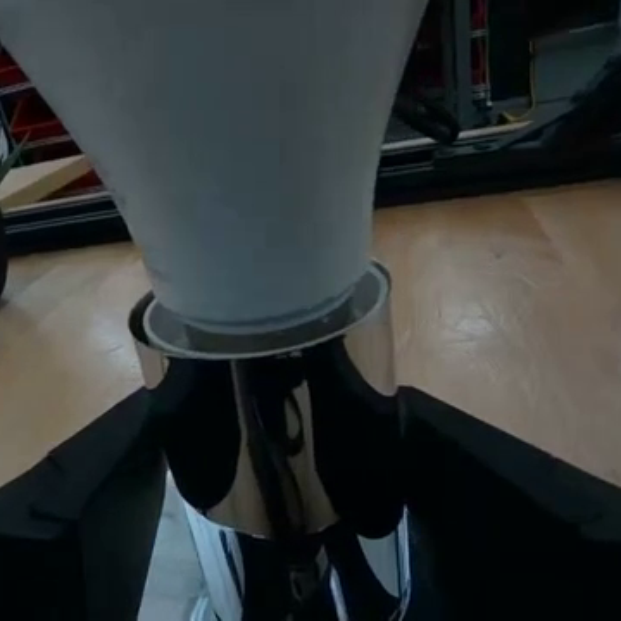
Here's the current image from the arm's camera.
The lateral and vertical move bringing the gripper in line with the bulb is 1.0 cm left and 5.1 cm up.
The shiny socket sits 3.2 cm from the gripper's fingertips.
